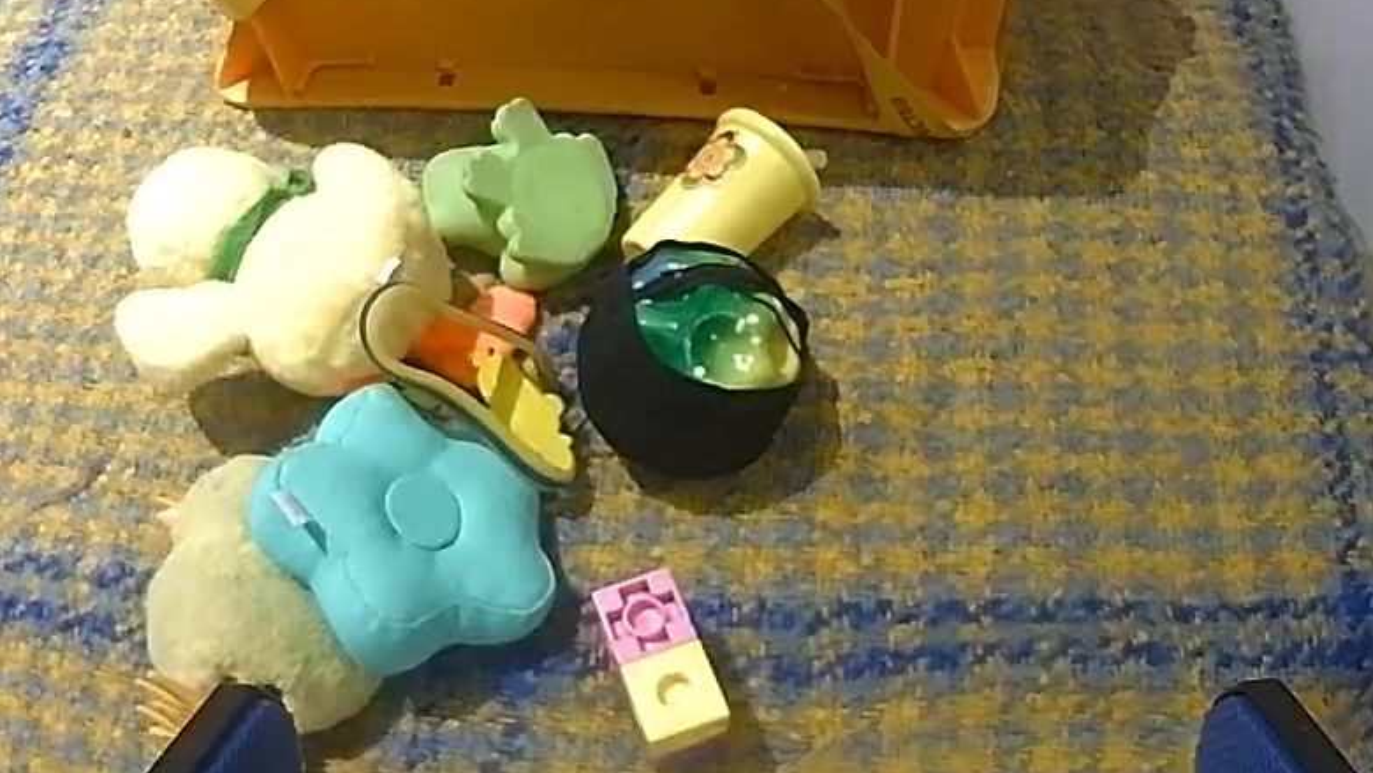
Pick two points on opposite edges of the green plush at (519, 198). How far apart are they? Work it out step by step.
Real span ~ 4.2 cm
Edges: (485, 252), (561, 133)
Span in pixels = sqrt((561 - 485)**2 + (252 - 133)**2) = 141 px
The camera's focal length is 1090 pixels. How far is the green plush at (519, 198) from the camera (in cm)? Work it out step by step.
Distance from the camera = focal length * real span / span in pixels = 1090 * 4.2 / 141 = 32.5 cm
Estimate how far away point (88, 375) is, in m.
0.31
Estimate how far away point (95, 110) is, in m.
0.37
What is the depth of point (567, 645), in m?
0.27
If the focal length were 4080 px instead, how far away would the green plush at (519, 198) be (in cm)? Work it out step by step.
Distance from the camera = focal length * real span / span in pixels = 4080 * 4.2 / 141 = 121.5 cm
